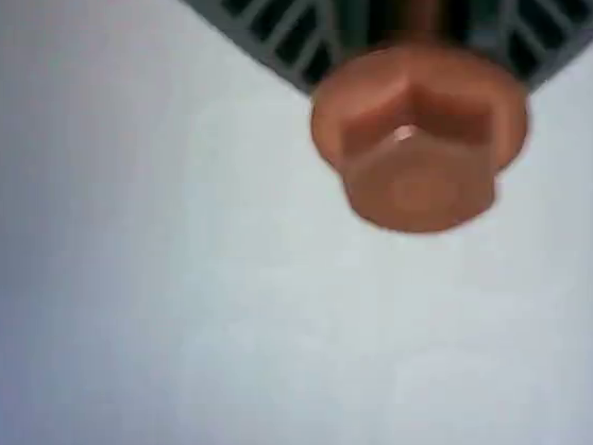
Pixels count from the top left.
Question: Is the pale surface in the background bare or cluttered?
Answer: The part in view is bare.

Question: Which one is less deep in the scene, the point at <411, 372> or the bolt near <420, 137>? Reply in plain English.
Answer: Between the point at <411, 372> and the bolt near <420, 137>, the lens is nearest to the bolt near <420, 137>.

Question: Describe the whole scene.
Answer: A copper-orange bolt with a flanged hex head is held between two dark, ribbed gripper fingers at the top of the view. Behind it is a plain, pale surface with soft shading. The picture is a little blurry.

Question: Which has the larger depth value, the point at <463, 67> or the point at <304, 306>? Reply in plain English.
Answer: Between the point at <463, 67> and the point at <304, 306>, the one lying at greater depth is the point at <304, 306>.

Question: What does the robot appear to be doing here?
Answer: Holding or moving a bolt

